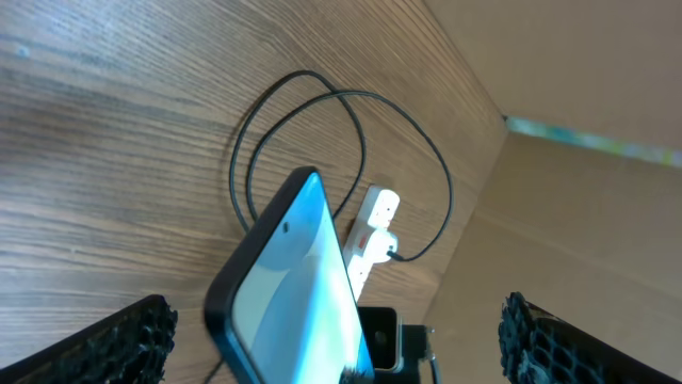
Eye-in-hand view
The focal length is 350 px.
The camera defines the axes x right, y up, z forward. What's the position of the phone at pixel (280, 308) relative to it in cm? (-1.8, -3.4, 10.0)
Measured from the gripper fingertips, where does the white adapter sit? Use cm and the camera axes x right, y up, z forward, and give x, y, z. (4.0, -3.4, 38.7)
